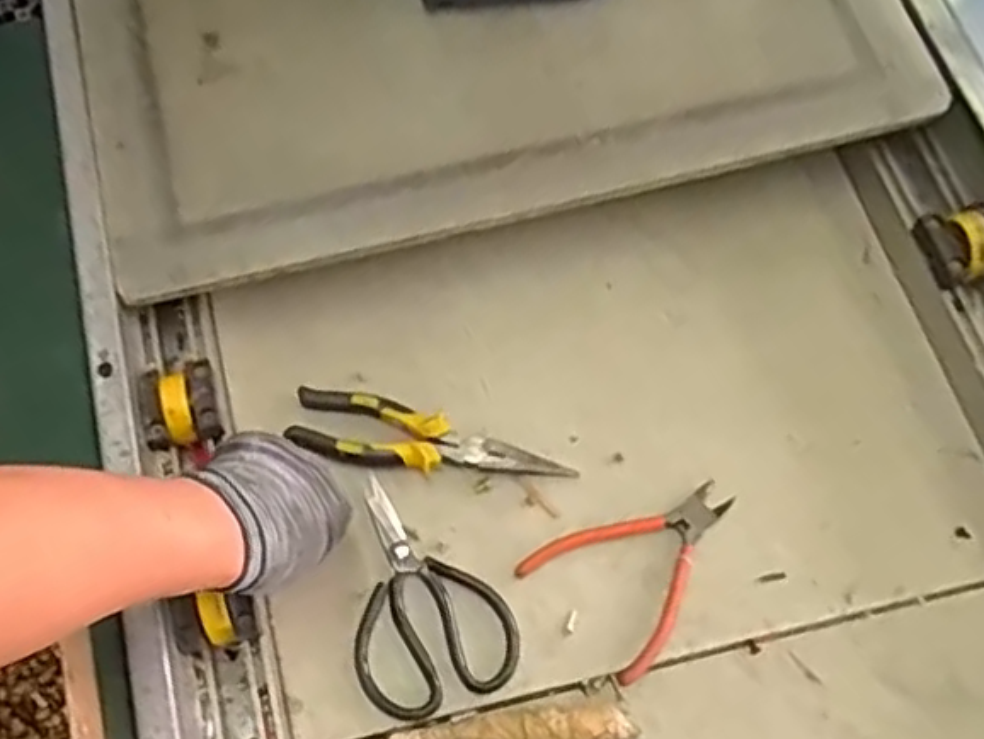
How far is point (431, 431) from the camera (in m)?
0.678
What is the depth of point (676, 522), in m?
0.644
